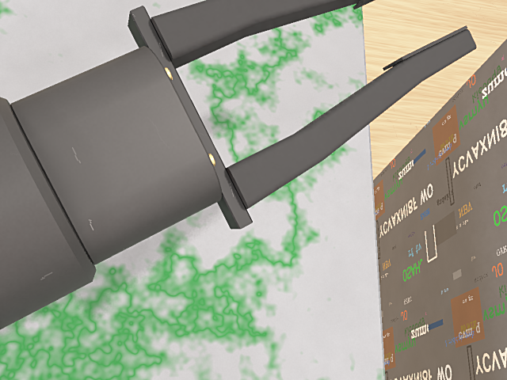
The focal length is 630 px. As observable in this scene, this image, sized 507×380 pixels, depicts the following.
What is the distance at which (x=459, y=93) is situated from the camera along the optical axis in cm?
68.7

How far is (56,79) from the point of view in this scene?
0.420m

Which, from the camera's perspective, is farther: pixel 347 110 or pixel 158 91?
pixel 347 110

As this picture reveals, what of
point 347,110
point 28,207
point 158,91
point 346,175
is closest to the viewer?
point 28,207

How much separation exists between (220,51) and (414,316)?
43.5cm

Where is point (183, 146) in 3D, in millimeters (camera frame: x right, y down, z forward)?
(-24, -15, 216)

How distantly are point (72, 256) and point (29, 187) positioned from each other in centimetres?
2.6

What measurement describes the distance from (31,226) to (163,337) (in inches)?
7.74

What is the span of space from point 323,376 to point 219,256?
97 millimetres

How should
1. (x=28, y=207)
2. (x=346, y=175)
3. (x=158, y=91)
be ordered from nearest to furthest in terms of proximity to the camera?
(x=28, y=207), (x=158, y=91), (x=346, y=175)

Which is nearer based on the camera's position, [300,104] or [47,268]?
[47,268]

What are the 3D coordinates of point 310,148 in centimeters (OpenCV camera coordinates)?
(2.2, -1.6, 23.7)

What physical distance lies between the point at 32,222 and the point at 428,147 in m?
0.626

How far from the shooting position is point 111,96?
0.212m

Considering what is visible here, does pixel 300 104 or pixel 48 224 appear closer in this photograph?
pixel 48 224

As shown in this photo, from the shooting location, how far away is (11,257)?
0.188m

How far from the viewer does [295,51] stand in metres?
0.470

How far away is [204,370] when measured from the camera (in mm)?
366

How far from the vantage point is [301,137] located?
0.236 meters

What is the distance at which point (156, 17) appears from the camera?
22.5 cm

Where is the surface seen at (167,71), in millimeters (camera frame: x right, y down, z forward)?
(-30, -41, 219)

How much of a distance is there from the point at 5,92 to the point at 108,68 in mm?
222

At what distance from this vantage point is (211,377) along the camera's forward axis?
36.6cm
